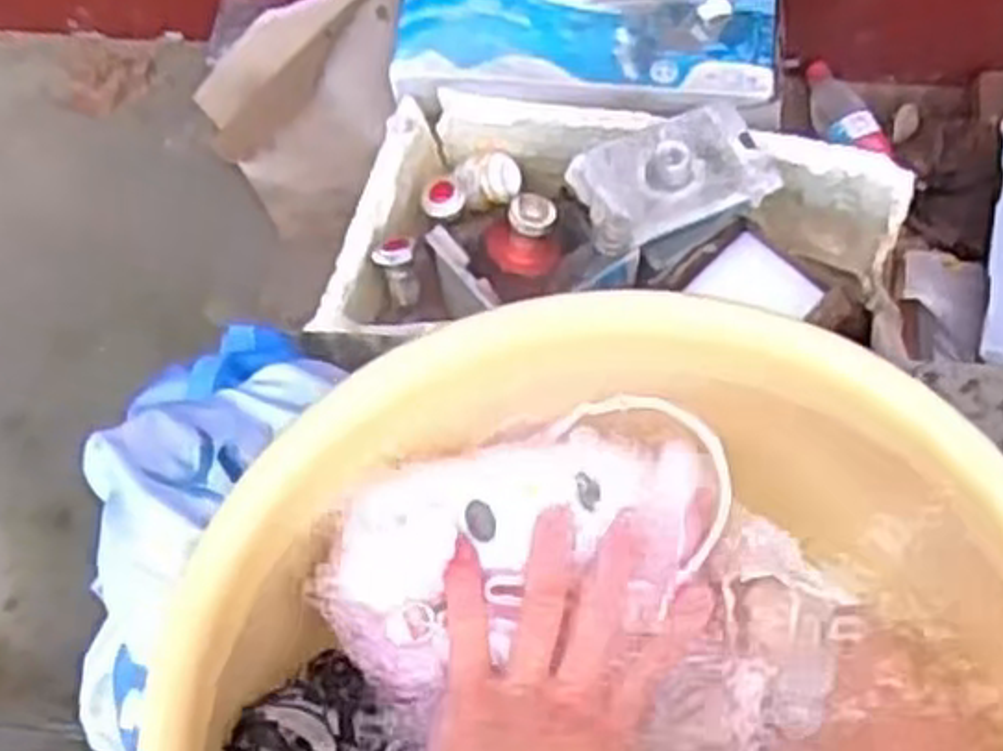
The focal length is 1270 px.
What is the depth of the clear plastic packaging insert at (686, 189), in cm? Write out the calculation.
Endpoints: (588, 218), (767, 153)
Real size ≈ 19.4 cm
Apparent size = sqrt((767 - 588)^2 + (218 - 153)^2) = 190 px
Distance from the camera = focal length * real size / apparent size = 1270 * 19.4 / 190 = 129.7 cm
